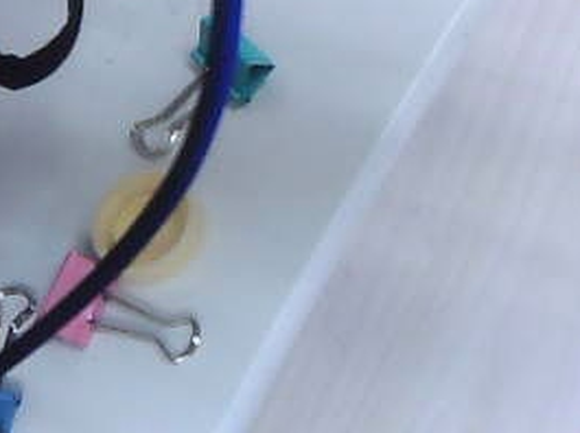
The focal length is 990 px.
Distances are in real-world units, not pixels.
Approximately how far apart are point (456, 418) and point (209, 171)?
0.382ft

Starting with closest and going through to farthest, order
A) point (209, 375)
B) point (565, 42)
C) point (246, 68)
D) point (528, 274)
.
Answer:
point (209, 375)
point (246, 68)
point (528, 274)
point (565, 42)

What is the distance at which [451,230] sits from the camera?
1.169 ft

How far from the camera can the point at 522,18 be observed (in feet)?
1.262

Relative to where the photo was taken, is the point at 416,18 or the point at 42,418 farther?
the point at 416,18

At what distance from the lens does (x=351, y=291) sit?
1.165ft

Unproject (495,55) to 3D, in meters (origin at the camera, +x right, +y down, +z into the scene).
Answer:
(0.078, -0.061, 0.381)

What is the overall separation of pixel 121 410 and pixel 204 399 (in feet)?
0.085

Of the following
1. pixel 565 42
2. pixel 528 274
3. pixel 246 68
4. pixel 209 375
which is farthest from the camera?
pixel 565 42

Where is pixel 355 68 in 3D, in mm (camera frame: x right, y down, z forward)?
(21, -47, 325)

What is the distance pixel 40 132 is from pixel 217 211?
0.235ft

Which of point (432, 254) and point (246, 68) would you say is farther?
point (432, 254)

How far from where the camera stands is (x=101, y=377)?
301 mm

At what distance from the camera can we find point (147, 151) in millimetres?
328

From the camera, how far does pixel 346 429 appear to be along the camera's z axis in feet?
1.101

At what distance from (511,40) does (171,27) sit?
0.424 feet

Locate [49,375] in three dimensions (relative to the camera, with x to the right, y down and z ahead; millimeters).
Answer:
(-74, 49, 305)

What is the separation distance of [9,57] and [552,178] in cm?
19.6

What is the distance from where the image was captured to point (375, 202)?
0.367 metres

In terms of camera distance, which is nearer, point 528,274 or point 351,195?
point 351,195

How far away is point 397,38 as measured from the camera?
0.326 meters

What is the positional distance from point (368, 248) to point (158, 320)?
0.092 meters

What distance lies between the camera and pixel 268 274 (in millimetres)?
303
